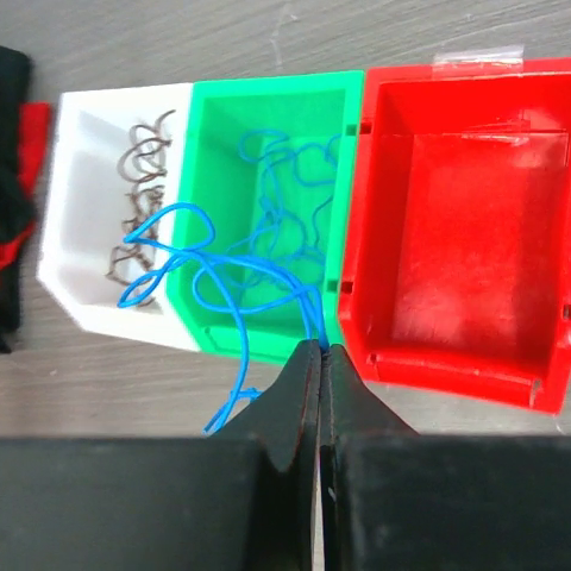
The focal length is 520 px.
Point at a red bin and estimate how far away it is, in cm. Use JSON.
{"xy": [459, 288], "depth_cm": 33.5}
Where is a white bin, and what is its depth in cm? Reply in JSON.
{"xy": [88, 208], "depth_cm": 40.3}
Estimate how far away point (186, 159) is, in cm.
33.3
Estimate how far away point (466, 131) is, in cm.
33.4
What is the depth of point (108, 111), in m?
0.381
